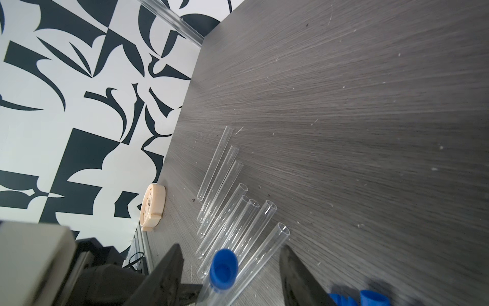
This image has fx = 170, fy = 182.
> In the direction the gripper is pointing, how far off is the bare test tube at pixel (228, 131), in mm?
267 mm
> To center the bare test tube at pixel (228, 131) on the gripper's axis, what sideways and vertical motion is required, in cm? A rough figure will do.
Left 2 cm, down 3 cm
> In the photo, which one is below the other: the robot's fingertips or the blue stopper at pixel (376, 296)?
The blue stopper at pixel (376, 296)
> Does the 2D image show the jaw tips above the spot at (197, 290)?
Yes
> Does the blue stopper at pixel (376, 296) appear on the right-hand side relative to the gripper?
Yes
